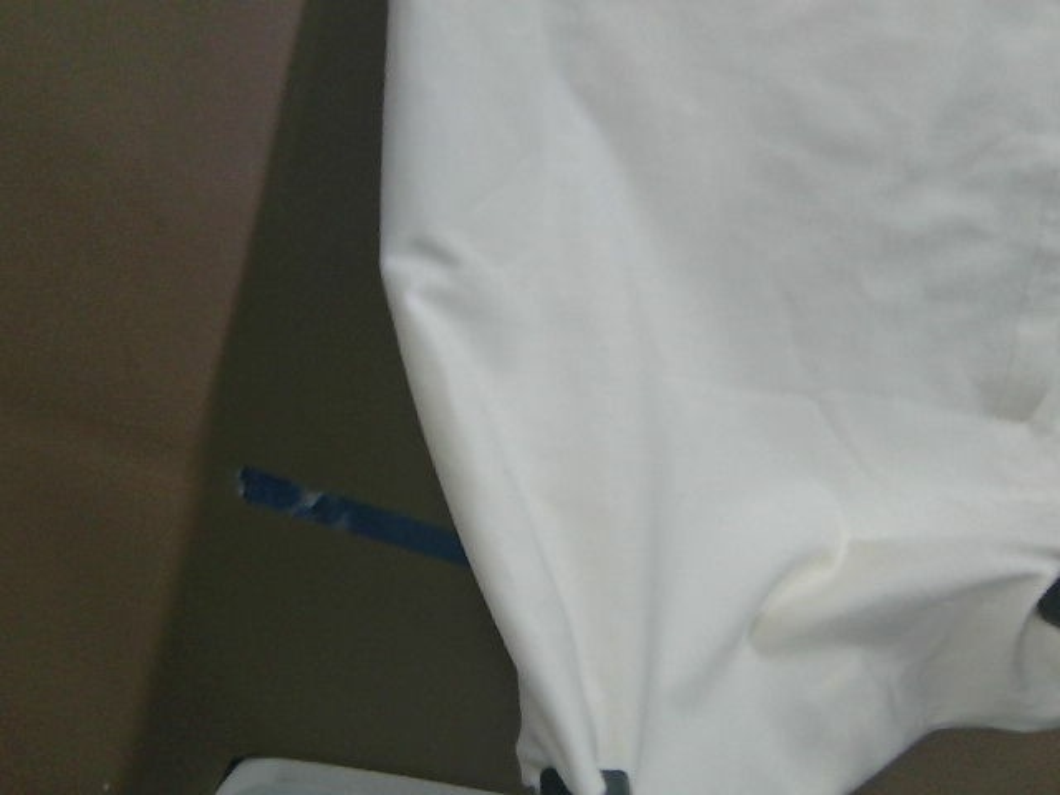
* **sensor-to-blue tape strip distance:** 23.7 cm
